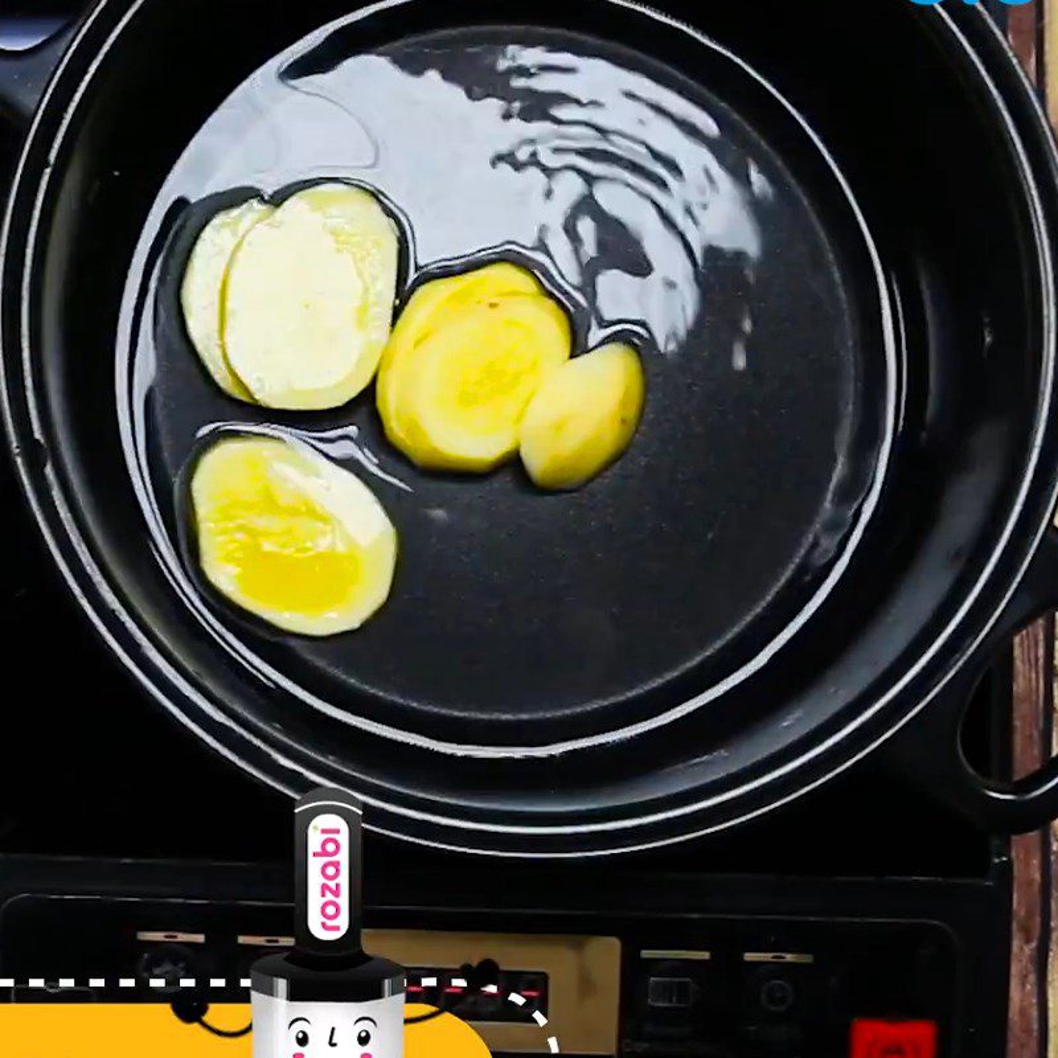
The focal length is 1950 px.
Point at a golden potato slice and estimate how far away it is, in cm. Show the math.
Pixel: (311, 298)
Opposite edges: (279, 406), (348, 187)
Apparent span = √((348 - 279)² + (406 - 187)²) = 230 px
Physical span ≈ 6.1 cm
Depth = focal length × physical span / apparent span = 1950 × 6.1 / 230 = 51.7 cm
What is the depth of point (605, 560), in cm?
52.4
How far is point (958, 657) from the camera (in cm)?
47.9
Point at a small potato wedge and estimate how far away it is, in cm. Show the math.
Pixel: (582, 417)
Opposite edges: (536, 483), (632, 348)
Apparent span = √((632 - 536)² + (483 - 348)²) = 166 px
Physical span ≈ 4.4 cm
Depth = focal length × physical span / apparent span = 1950 × 4.4 / 166 = 51.7 cm
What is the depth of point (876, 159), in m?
0.540
